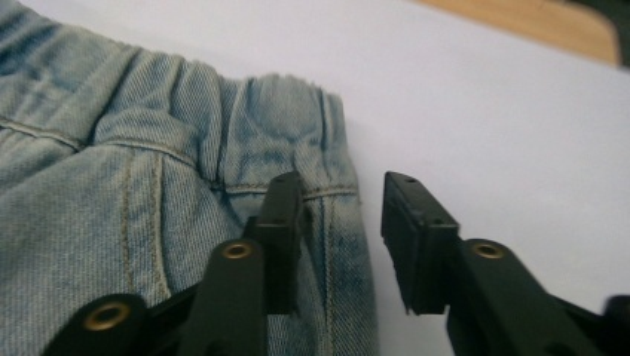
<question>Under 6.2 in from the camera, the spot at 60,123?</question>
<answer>Yes</answer>
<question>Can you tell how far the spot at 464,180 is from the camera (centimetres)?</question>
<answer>It's roughly 14.7 cm from the lens.</answer>
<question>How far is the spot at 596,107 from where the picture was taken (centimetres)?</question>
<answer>That's 18.2 cm.</answer>
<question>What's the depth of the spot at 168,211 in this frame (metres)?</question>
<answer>Close to 0.084 m.</answer>
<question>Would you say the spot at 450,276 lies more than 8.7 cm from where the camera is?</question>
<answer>No</answer>
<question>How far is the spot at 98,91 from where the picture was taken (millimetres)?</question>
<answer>It's roughly 96 mm from the lens.</answer>
